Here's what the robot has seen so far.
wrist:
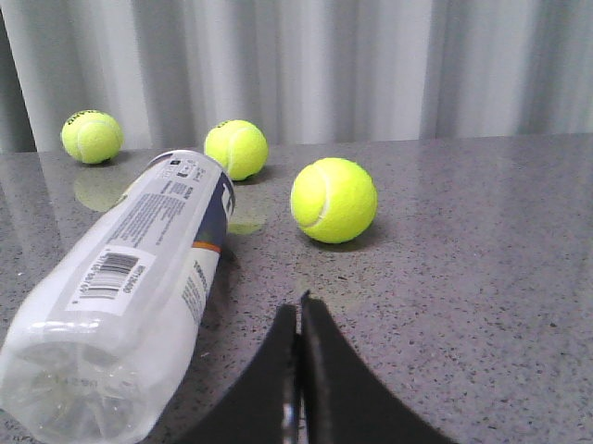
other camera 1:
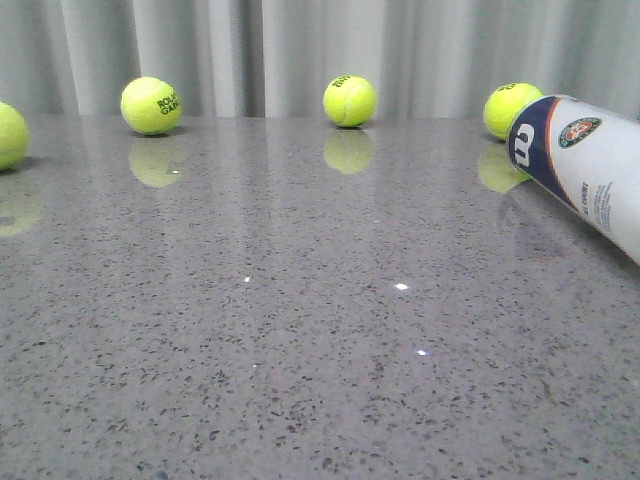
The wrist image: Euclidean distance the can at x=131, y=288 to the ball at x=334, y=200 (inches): 6.9
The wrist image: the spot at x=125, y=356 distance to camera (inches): 6.7
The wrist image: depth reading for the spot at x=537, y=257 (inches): 13.0
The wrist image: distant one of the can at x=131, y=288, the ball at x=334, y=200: ball
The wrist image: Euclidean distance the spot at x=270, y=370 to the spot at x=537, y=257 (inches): 12.1
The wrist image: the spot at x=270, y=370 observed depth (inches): 3.2
